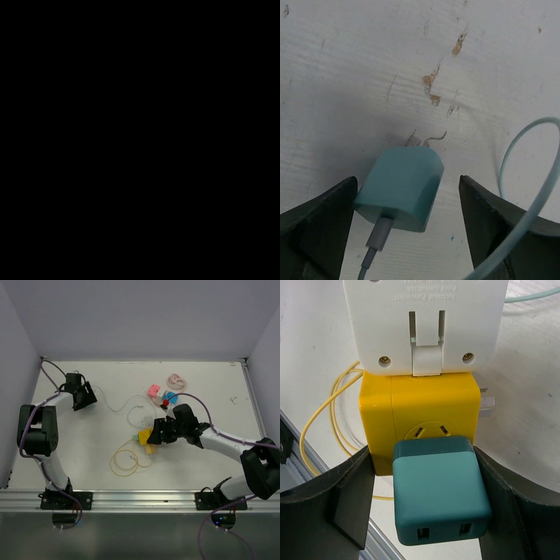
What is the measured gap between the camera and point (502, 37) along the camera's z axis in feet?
0.547

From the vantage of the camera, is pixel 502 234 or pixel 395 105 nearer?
pixel 502 234

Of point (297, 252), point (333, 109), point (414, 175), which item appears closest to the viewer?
point (297, 252)

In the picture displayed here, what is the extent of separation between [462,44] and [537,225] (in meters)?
0.130

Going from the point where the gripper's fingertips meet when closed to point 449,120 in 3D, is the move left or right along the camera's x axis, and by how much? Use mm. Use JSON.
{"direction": "right", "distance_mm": 29}

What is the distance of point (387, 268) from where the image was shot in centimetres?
18.3

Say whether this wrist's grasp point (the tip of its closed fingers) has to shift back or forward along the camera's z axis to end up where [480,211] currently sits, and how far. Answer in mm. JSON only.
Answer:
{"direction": "back", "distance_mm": 46}

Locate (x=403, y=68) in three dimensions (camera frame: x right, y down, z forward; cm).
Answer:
(-1.1, -4.8, 15.3)

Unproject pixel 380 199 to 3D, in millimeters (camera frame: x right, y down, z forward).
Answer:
(-21, 31, 119)

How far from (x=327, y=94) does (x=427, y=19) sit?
0.082m

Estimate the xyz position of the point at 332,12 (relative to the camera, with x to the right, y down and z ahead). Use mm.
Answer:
(-52, -76, 135)

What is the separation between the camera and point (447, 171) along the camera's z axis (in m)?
0.178

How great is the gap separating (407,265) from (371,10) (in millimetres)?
191

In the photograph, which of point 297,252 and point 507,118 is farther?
point 507,118

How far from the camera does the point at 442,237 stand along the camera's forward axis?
19.0cm

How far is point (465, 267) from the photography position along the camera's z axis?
20.5 centimetres

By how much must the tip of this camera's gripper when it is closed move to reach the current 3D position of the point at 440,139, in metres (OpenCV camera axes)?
(0.022, -0.026, 0.023)

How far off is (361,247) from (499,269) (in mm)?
123

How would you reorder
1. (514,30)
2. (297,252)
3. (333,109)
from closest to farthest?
(297,252) < (333,109) < (514,30)

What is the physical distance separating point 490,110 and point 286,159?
148mm

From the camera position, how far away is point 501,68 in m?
0.172

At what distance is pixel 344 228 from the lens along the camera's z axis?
12.0cm

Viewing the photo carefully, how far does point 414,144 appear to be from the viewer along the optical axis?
166mm

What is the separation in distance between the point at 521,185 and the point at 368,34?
17.3 centimetres

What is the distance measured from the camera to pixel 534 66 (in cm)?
17.9

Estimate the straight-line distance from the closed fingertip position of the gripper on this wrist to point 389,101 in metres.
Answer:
0.054
